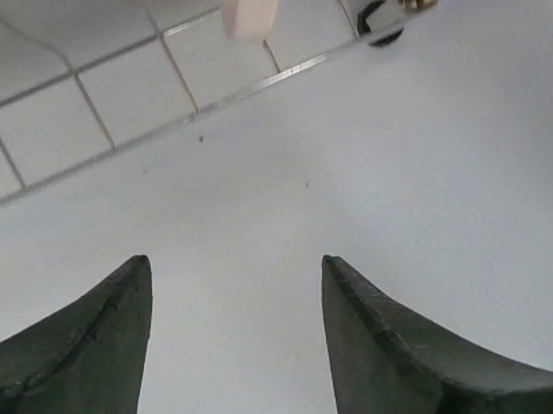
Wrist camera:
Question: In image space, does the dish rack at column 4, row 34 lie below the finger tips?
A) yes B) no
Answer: B) no

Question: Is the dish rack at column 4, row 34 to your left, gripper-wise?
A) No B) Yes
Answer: B) Yes

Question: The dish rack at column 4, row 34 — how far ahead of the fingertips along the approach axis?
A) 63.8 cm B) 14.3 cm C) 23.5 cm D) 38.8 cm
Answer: B) 14.3 cm

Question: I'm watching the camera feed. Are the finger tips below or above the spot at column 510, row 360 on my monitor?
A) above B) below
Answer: A) above

